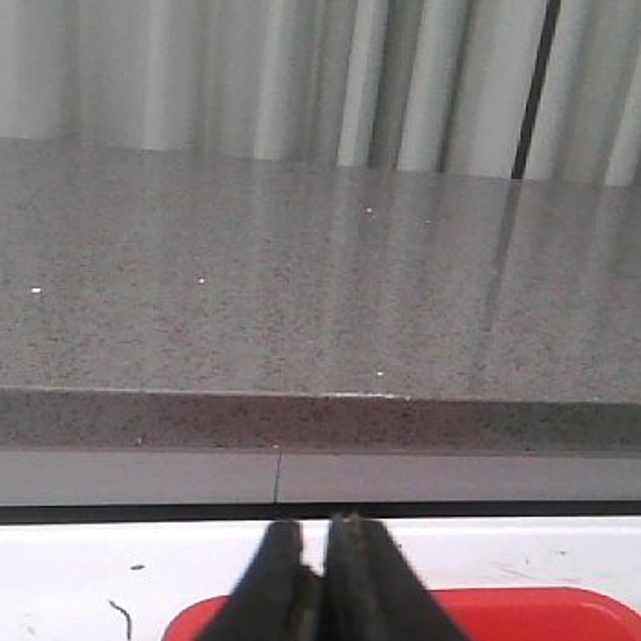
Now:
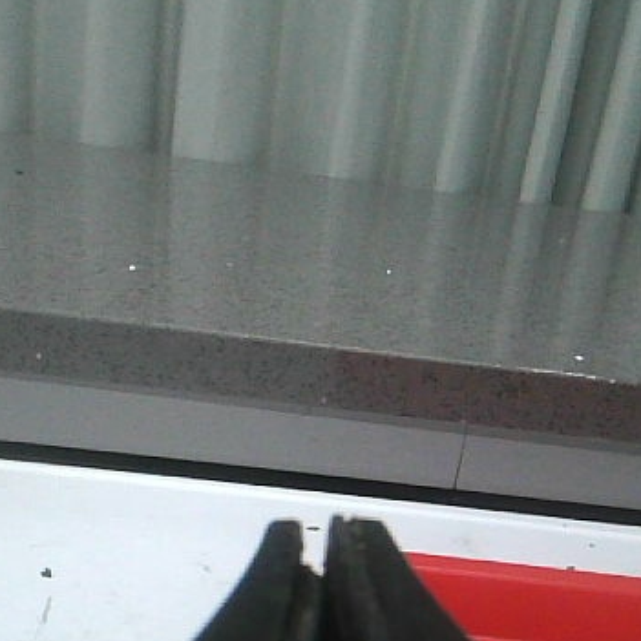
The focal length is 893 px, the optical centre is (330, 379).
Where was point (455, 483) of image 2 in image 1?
[276, 496]
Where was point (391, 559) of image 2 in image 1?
on the gripper
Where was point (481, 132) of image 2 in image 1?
[293, 101]
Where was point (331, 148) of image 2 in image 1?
[143, 124]
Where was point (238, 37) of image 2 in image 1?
[31, 11]
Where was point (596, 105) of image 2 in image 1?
[402, 71]
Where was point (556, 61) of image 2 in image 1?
[360, 30]
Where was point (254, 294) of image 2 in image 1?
[62, 329]
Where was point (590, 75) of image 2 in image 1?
[395, 42]
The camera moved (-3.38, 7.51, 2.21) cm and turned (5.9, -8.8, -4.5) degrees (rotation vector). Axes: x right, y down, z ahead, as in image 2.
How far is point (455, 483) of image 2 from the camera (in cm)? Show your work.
In image 1: (276, 496)
Lens distortion: small
Without the rotation = (276, 496) rotated by (-5.9, 8.8, 4.5) degrees = (401, 592)
Parallax in y = 592 - 483 = 109 px
Pixels from centre = 592 - 379 = 213 px
Depth = (focal length * move down - pixels from centre * move ahead) / parallax = (893 * 7.51 - 213 * 2.21) / 109 = (6706.43 - 470.73) / 109 = 6235.7 / 109 = 57.2 cm
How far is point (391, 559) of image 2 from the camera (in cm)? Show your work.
In image 1: it moves with the camera, so can't triangulate
Depth ≈ 10.7 cm
